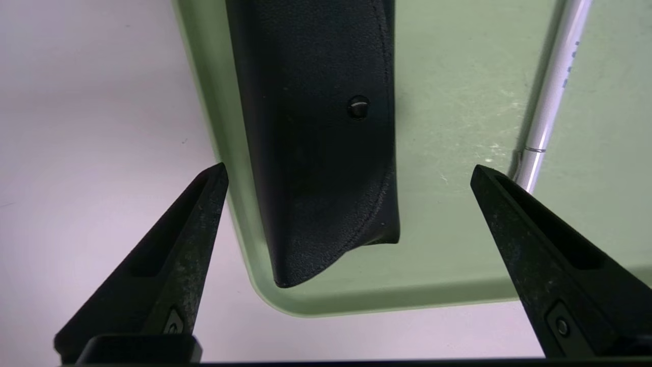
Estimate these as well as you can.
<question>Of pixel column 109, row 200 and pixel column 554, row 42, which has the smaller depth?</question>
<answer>Measured from the camera, the closer of pixel column 109, row 200 and pixel column 554, row 42 is pixel column 554, row 42.</answer>
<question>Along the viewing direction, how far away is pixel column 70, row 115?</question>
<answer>The depth of pixel column 70, row 115 is 17.9 centimetres.</answer>
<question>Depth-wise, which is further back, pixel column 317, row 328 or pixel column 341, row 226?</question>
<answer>Of the pair pixel column 317, row 328 and pixel column 341, row 226, the one farther out is pixel column 317, row 328.</answer>
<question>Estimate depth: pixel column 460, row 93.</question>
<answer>In this image, the depth of pixel column 460, row 93 is roughly 16.4 centimetres.</answer>
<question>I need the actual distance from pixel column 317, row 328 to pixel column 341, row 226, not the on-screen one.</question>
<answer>distance from pixel column 317, row 328 to pixel column 341, row 226 is roughly 10.5 centimetres</answer>
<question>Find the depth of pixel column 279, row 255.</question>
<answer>By my estimate, pixel column 279, row 255 is 15.9 centimetres from the camera.</answer>
